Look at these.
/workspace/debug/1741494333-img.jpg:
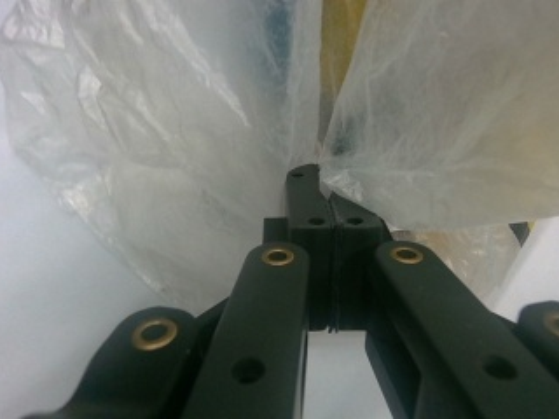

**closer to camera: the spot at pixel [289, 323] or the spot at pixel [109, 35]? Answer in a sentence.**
That's the spot at pixel [289, 323].

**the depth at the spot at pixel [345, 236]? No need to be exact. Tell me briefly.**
Roughly 0.09 m.

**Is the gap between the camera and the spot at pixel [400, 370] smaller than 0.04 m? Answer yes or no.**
no

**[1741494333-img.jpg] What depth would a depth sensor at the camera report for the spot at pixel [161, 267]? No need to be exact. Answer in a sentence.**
It's roughly 0.13 m from the lens.

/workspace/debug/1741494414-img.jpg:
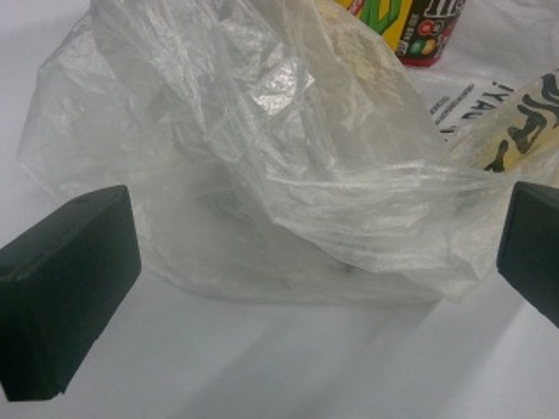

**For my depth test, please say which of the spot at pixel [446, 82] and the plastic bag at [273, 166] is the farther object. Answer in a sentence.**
The spot at pixel [446, 82] sits farther back.

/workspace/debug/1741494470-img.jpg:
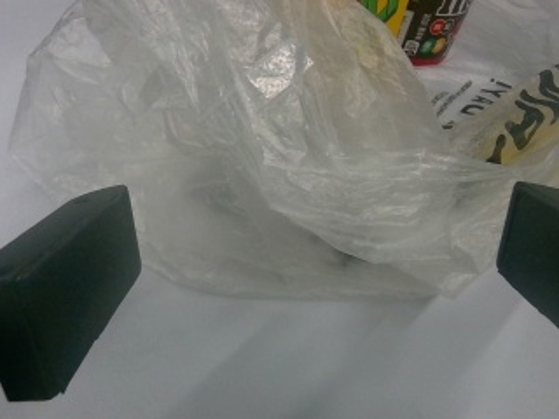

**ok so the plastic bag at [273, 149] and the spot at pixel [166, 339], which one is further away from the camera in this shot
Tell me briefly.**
The spot at pixel [166, 339], I'd say.

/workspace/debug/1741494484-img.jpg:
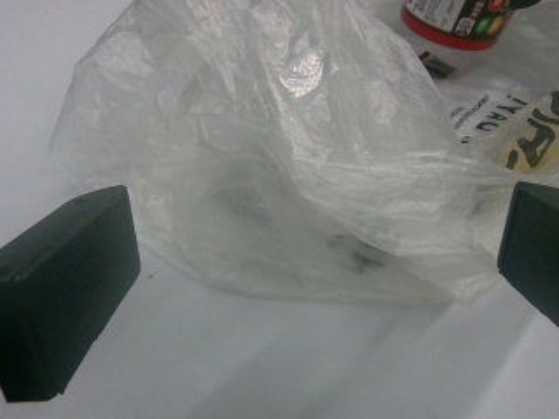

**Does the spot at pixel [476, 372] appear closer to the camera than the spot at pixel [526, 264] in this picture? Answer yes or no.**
no

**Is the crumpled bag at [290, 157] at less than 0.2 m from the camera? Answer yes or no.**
yes

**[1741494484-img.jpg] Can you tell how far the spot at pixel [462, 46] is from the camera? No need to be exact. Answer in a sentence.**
The camera is 0.24 m from the spot at pixel [462, 46].

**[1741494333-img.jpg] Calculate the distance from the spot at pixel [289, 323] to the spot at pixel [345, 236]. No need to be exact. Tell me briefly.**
0.03 m or so.

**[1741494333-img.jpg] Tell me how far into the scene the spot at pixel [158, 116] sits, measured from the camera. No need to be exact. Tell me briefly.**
Roughly 0.16 m from the viewpoint.

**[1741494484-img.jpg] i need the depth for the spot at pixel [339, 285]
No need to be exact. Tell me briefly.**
Maybe 0.15 m.

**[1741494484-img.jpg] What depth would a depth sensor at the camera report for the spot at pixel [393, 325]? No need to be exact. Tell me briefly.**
Looks like 0.14 m.

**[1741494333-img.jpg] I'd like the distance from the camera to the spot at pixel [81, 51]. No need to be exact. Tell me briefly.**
Maybe 0.17 m.

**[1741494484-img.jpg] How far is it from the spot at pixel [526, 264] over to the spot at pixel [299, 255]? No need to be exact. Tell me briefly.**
Looks like 0.09 m.

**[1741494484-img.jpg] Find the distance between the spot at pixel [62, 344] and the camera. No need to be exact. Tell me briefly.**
Estimated at 0.06 m.

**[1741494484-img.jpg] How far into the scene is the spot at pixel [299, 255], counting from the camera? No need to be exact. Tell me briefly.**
Close to 0.15 m.

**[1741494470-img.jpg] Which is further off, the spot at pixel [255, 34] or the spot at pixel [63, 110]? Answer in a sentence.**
That's the spot at pixel [63, 110].

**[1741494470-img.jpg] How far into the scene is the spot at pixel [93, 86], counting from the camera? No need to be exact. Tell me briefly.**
Estimated at 0.13 m.

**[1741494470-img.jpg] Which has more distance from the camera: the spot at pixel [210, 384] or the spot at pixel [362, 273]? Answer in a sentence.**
That's the spot at pixel [362, 273].

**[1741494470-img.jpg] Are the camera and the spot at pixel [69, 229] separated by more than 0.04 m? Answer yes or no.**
yes

